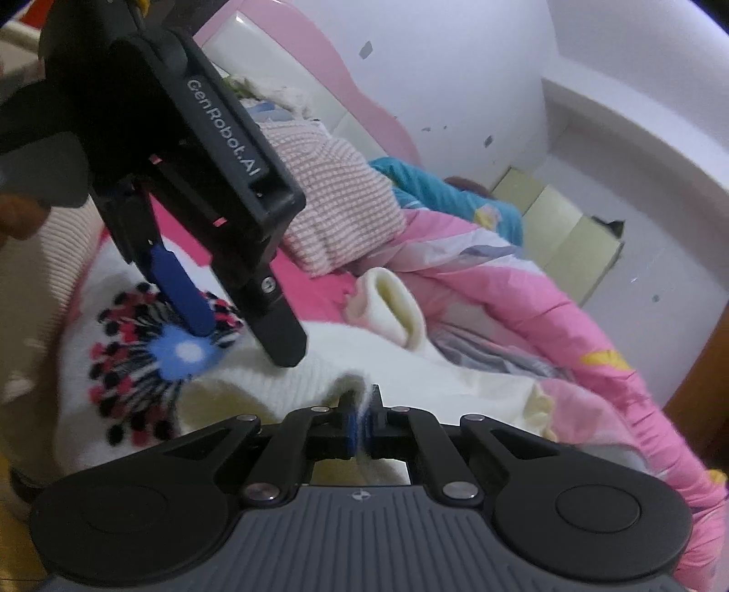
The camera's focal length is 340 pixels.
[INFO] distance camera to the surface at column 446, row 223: 65.4 centimeters.
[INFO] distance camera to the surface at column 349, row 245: 56.3 centimeters.
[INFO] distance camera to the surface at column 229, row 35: 75.2 centimeters.
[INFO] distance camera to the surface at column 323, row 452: 9.1 centimeters.
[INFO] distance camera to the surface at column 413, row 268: 63.5 centimeters.
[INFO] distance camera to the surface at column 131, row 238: 14.3 centimeters.
